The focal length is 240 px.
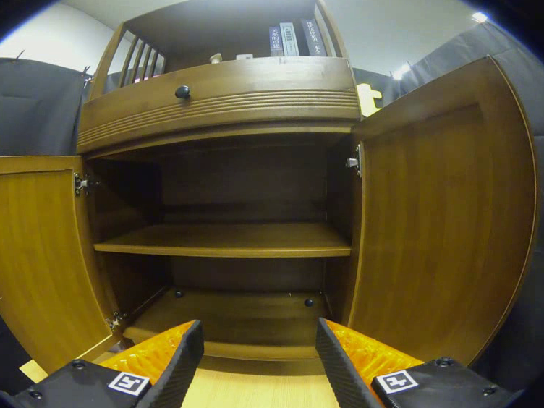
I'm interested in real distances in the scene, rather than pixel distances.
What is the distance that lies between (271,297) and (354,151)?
22.38 inches

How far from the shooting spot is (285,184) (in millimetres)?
667

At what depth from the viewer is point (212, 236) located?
470 mm

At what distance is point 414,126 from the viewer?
0.579ft

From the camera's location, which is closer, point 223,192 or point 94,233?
point 94,233

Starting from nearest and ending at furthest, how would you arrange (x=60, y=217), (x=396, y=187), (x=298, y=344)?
(x=396, y=187), (x=60, y=217), (x=298, y=344)

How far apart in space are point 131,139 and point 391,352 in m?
0.470

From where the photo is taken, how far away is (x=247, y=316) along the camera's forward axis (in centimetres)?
56.5

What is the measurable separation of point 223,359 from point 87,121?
748mm

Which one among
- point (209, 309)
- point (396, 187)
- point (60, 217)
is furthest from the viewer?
point (209, 309)

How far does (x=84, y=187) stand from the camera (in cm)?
38.0

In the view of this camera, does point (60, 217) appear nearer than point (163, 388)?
No

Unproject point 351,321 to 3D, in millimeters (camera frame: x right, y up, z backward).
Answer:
(141, -225, -335)

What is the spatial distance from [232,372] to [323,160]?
0.695m

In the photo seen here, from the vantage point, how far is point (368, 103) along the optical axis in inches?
44.06

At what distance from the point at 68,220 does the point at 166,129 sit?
290 mm

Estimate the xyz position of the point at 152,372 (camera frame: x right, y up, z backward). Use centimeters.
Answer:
(-5.2, -8.3, -6.6)

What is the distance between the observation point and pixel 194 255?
0.372 metres

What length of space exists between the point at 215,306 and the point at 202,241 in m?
0.328

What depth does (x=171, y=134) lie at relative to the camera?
0.352m

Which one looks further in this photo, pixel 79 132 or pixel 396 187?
pixel 79 132

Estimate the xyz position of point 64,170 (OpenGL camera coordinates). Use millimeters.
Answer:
(-408, 92, -319)

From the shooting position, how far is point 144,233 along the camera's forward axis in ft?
1.692
